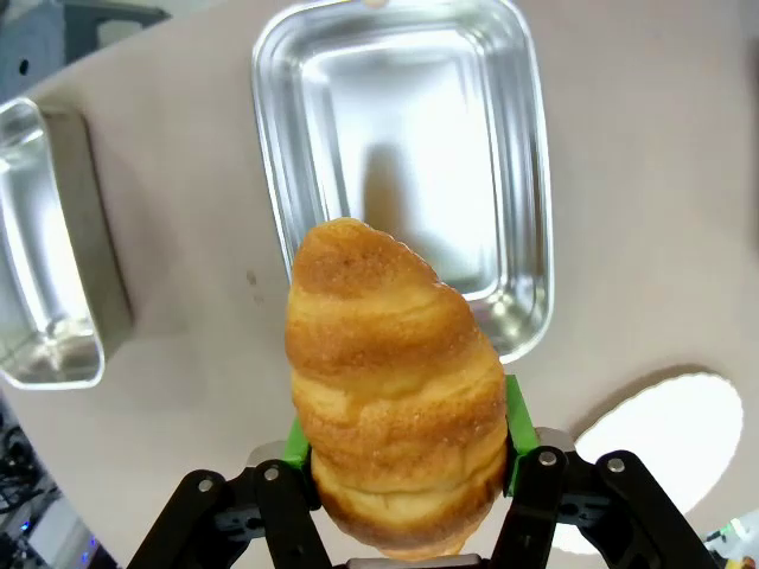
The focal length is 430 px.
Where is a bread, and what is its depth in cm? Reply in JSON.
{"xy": [399, 385], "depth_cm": 9.5}
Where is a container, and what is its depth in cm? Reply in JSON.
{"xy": [399, 109], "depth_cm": 22.2}
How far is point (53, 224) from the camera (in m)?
0.244
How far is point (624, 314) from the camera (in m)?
0.269
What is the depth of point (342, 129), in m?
0.226
